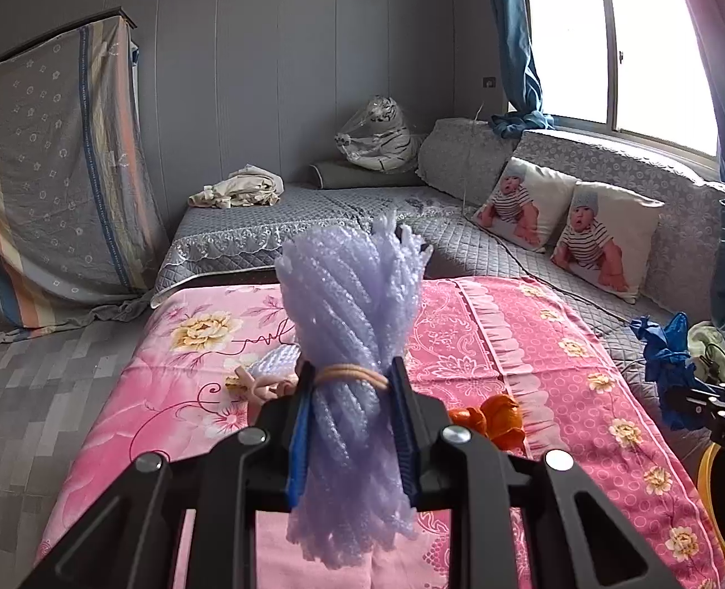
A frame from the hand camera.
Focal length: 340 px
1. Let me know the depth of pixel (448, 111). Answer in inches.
roughly 93.6 in
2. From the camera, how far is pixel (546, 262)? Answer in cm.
roughly 112.6 cm
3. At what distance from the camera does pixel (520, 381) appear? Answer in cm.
roughly 40.1 cm
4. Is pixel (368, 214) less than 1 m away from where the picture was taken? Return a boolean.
false
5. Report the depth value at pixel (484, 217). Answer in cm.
roughly 141.0 cm
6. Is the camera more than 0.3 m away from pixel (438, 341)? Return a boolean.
true
